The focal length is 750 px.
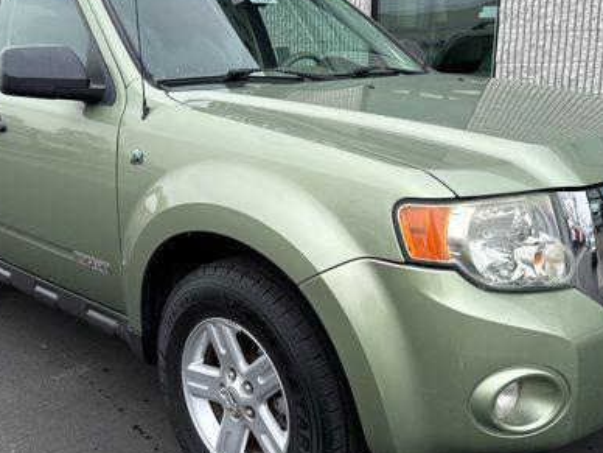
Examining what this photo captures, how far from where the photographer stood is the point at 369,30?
12.2 ft

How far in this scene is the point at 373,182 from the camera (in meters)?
1.95

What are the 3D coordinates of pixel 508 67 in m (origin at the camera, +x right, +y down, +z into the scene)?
(1.87, -1.43, 6.79)

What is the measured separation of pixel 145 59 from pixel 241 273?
3.21 ft

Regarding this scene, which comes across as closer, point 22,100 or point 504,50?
point 22,100

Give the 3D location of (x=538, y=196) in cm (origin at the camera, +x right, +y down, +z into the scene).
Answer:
(61, -8, 194)

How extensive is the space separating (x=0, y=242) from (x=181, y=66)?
1.33 meters

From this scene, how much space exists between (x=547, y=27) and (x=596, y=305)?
5.12m

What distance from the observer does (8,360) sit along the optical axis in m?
3.69

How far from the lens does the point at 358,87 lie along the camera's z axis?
2820mm

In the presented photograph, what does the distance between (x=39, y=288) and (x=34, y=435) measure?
2.12 feet

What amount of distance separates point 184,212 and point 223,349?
45cm

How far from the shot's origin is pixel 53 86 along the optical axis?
2611 mm

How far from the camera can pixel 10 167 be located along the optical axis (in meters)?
3.22

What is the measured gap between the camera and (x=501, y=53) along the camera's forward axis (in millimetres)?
6830

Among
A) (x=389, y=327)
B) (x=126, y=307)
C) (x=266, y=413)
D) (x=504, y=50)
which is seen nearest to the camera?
(x=389, y=327)

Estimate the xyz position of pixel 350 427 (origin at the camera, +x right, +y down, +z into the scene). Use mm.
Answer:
(135, 554, 2083)

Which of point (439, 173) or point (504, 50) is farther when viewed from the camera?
point (504, 50)

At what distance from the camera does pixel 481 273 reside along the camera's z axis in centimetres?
188

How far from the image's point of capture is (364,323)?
75.4 inches

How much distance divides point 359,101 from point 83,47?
3.79 ft

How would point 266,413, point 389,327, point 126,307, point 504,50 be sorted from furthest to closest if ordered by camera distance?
point 504,50
point 126,307
point 266,413
point 389,327
